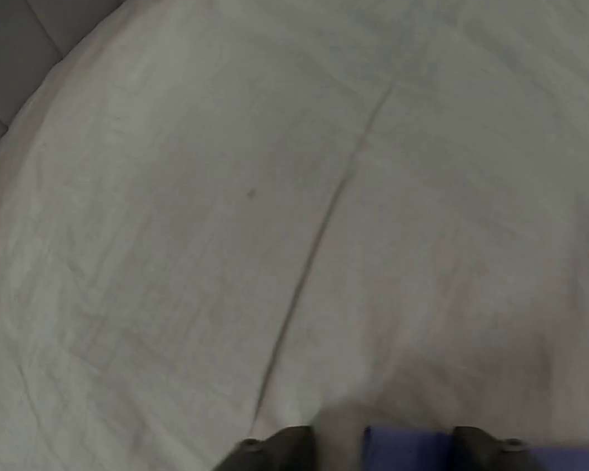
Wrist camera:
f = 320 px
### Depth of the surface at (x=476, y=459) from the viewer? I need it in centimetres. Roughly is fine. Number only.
7

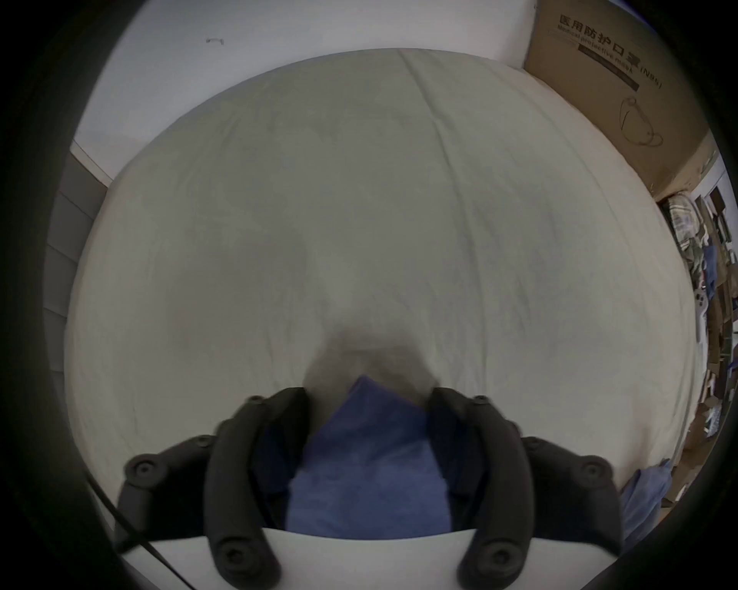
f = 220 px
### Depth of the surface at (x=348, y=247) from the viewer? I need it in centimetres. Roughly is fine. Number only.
13

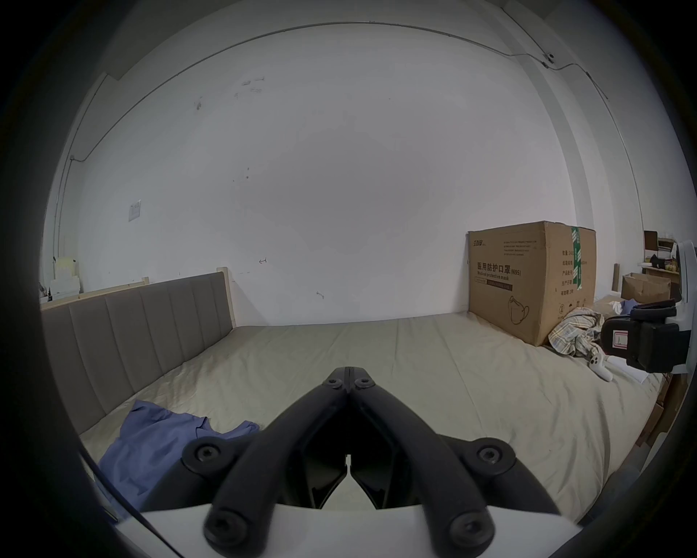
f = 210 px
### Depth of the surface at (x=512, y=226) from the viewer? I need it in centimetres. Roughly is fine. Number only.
72

